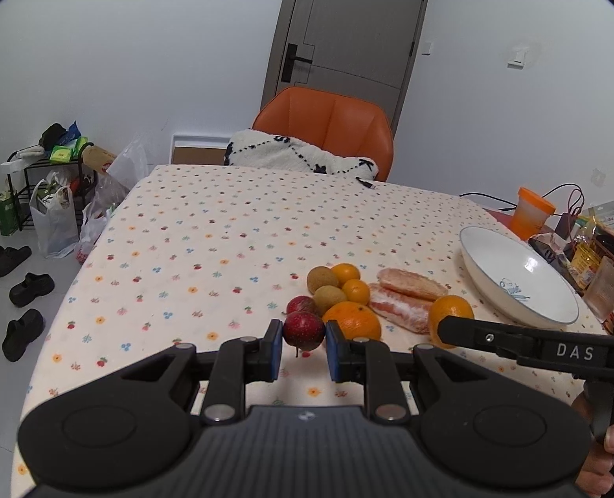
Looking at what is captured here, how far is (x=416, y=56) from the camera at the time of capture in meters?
1.497

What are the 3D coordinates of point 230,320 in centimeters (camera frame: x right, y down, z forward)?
(-5.8, 5.3, 21.0)

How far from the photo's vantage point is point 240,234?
315 mm

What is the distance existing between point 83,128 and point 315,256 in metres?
1.797

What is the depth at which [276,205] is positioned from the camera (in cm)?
39.4

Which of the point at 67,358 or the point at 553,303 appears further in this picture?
the point at 553,303

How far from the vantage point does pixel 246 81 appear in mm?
1434

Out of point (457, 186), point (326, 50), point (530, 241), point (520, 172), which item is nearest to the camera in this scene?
point (530, 241)

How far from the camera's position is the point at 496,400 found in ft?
0.177

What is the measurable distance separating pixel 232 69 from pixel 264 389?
1.671 m

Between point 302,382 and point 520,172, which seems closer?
point 302,382

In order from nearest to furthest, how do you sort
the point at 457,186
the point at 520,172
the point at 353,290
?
the point at 353,290 → the point at 520,172 → the point at 457,186

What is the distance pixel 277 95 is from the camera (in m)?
0.926

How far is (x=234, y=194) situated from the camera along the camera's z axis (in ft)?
1.320

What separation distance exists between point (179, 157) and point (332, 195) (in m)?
1.338

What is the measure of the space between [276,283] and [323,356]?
8.5cm

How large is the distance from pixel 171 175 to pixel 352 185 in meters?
0.320

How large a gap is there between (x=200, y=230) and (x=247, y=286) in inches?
3.99

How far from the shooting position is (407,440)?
0.157ft

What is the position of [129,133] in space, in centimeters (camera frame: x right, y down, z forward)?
(-103.0, -68.3, 138.7)

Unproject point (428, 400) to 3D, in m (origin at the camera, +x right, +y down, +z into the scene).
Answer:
(0.035, 0.044, 0.071)

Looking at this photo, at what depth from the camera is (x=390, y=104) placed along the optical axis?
1.687m

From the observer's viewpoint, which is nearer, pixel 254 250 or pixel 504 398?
pixel 504 398
